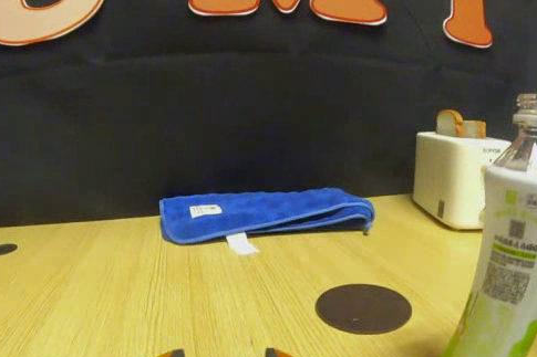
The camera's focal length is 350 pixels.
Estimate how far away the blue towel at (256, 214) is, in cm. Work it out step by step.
True size ≈ 33.7 cm
Edge pixels: (160, 221), (373, 207)
Size in pixels = √((373 − 160)² + (221 − 207)²) = 213 px
Distance from the camera = focal length × true size / size in pixels = 350 × 33.7 / 213 = 55.4 cm
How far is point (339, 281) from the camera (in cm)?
38.0
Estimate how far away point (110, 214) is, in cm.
61.1
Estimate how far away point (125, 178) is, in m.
0.583
